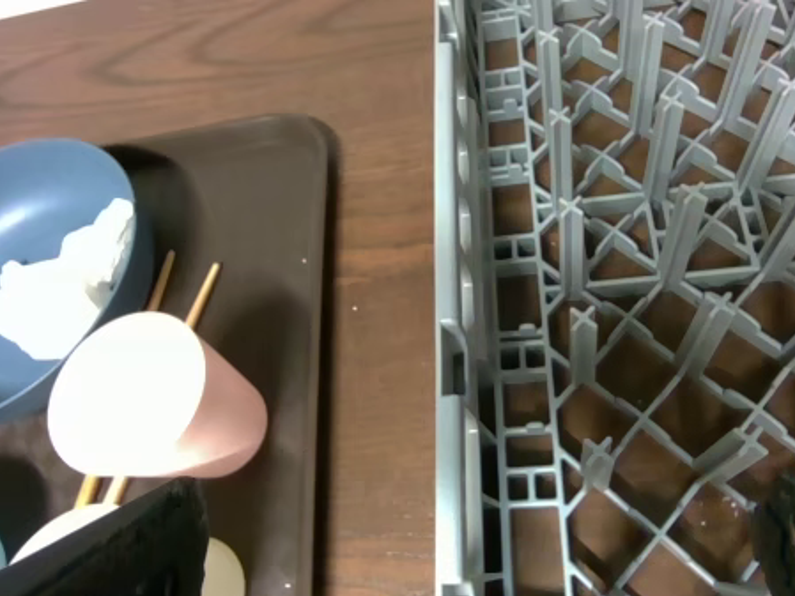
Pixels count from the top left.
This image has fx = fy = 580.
State the lateral offset of the pink cup at (x=156, y=409) with respect to the gripper tips. In centimetres, please. Count right as positive.
Answer: -14.1
tcp to the pink cup at (x=156, y=409) along the approach axis, how far
In centimetres, please.
Answer: 14.0
